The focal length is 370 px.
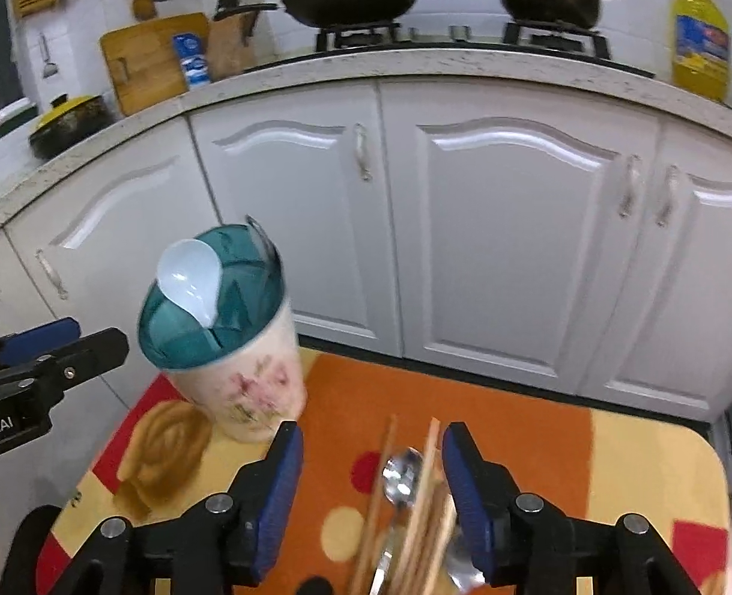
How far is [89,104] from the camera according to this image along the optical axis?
67.7 cm

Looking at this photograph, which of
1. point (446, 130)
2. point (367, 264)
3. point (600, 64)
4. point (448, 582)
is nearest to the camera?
point (448, 582)

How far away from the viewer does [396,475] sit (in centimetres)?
24.1

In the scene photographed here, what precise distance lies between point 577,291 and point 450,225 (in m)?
0.268

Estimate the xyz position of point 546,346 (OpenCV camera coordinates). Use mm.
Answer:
(386, 97, 723)

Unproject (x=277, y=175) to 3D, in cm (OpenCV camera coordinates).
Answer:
(-18.0, -25.3, 72.1)

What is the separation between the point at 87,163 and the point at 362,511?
0.702m

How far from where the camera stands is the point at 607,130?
41.9 cm

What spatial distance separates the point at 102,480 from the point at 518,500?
0.373 metres

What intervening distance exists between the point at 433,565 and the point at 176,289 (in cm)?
28.0

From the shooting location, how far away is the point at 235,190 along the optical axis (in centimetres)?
79.1

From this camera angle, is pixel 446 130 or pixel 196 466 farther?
pixel 446 130

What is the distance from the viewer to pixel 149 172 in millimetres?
647

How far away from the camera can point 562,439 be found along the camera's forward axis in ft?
0.826

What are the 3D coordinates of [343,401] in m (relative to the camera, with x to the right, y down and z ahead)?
(-0.020, 0.091, 0.314)

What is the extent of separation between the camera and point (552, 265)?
603mm

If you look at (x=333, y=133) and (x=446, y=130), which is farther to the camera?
(x=333, y=133)

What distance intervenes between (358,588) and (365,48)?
761mm

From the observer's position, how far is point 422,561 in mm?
193

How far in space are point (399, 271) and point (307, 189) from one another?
0.832ft

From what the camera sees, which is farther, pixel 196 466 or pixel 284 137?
pixel 284 137

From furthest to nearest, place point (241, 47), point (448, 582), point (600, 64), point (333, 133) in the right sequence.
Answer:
point (241, 47), point (333, 133), point (600, 64), point (448, 582)

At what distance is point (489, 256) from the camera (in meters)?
0.654
